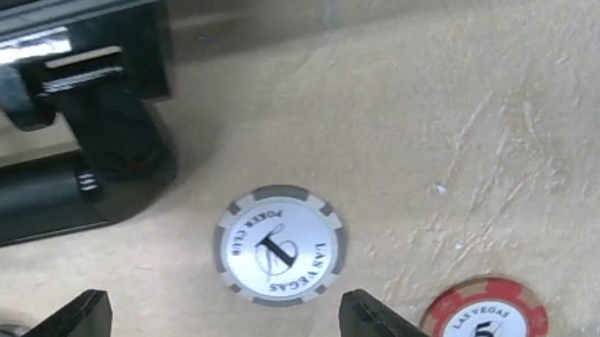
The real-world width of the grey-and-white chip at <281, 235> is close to 4 centimeters.
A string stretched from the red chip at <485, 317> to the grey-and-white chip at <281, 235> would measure 7 centimeters.
